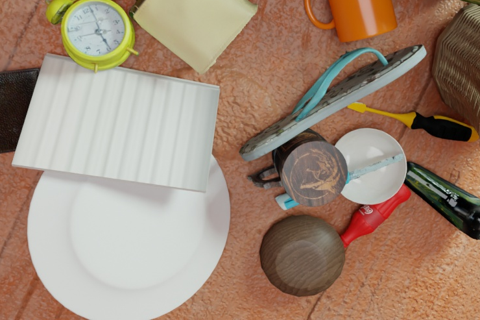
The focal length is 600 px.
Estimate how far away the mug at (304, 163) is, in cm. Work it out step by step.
Opposite edges: (312, 130), (257, 186)
Actual span across the view ≈ 9.9 cm
Span in pixels = sqrt((312 - 257)^2 + (186 - 130)^2) = 78 px
Distance from the camera = focal length * actual span / span in pixels = 600 * 9.9 / 78 = 76.2 cm
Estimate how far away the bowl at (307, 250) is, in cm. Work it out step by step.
Opposite edges: (259, 254), (344, 254)
Actual span across the view ≈ 11.5 cm
Span in pixels = 344 - 259 = 85 px
Distance from the camera = focal length * actual span / span in pixels = 600 * 11.5 / 85 = 81.2 cm
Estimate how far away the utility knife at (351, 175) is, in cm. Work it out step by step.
Opposite edges: (276, 202), (405, 158)
Actual span across the view ≈ 18.2 cm
Span in pixels = sqrt((405 - 276)^2 + (202 - 158)^2) = 136 px
Distance from the camera = focal length * actual span / span in pixels = 600 * 18.2 / 136 = 80.3 cm
